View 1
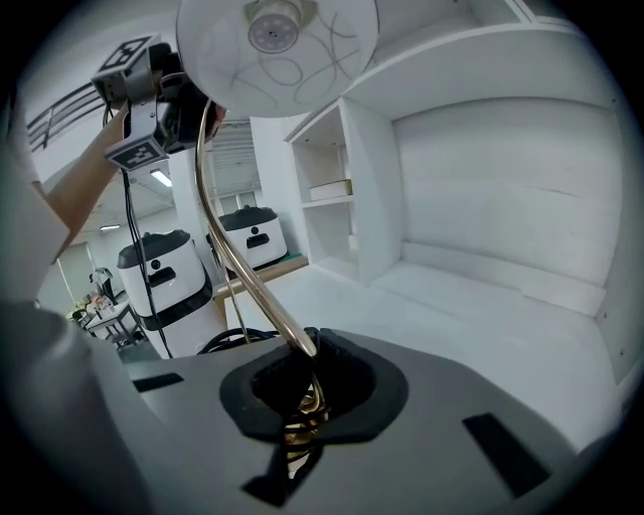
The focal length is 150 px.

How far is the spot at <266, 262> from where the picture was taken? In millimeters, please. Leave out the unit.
1081
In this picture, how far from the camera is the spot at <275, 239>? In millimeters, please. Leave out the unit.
1136
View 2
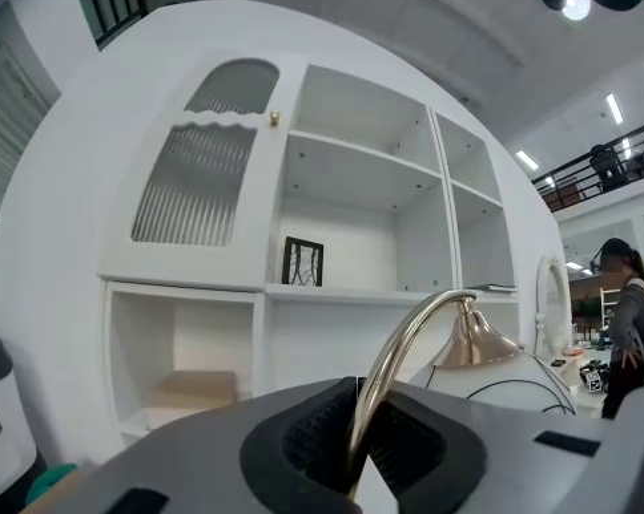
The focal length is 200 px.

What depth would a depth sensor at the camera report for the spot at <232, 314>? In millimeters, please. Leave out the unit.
518
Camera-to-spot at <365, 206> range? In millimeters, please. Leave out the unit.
659
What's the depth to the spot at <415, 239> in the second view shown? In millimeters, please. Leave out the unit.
561
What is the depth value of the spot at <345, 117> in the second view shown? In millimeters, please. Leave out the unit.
663
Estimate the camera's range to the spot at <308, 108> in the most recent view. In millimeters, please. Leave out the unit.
640
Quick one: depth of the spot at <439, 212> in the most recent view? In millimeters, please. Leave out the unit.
467
